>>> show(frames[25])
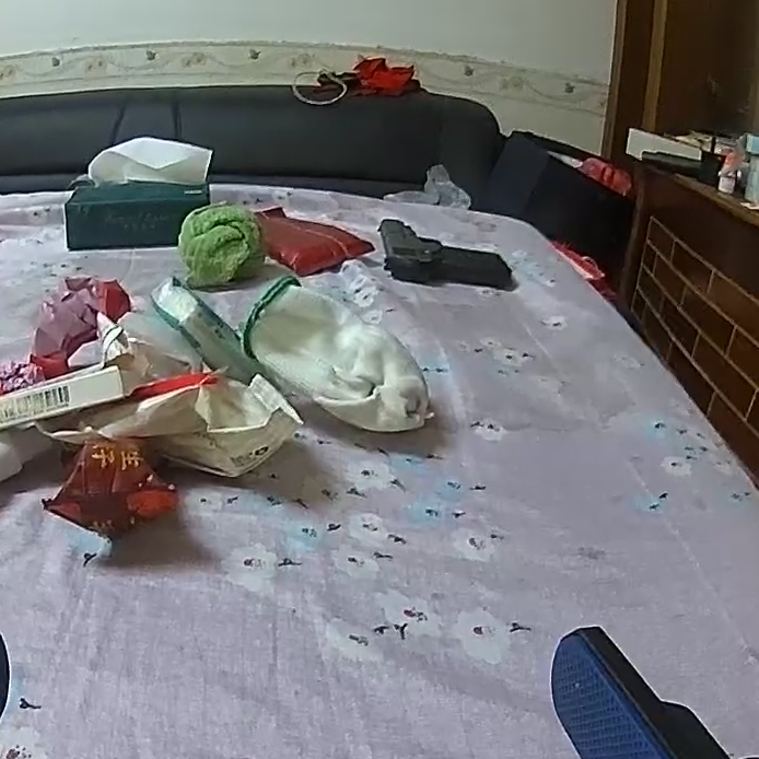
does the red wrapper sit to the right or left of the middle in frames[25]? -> left
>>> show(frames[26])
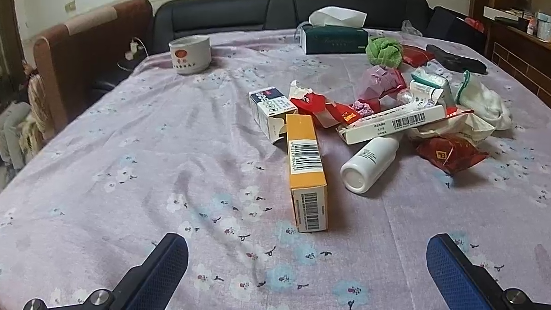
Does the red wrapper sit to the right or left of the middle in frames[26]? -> right
